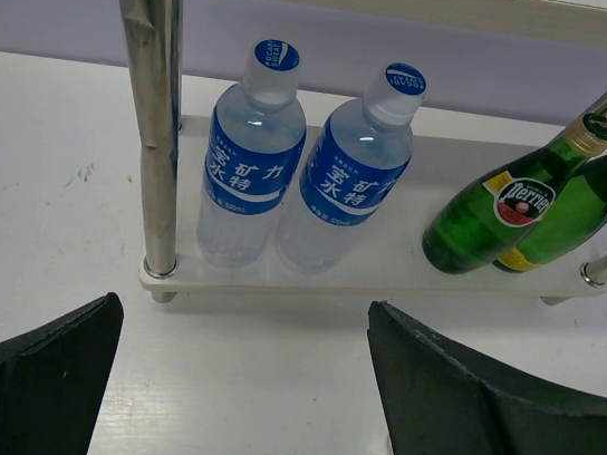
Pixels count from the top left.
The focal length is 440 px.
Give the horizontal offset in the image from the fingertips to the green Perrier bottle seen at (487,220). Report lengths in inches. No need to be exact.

right 8 in

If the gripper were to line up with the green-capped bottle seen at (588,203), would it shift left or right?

right

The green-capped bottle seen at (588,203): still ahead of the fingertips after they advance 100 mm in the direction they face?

yes

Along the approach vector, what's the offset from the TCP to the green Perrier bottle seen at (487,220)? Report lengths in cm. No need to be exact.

approx. 18 cm

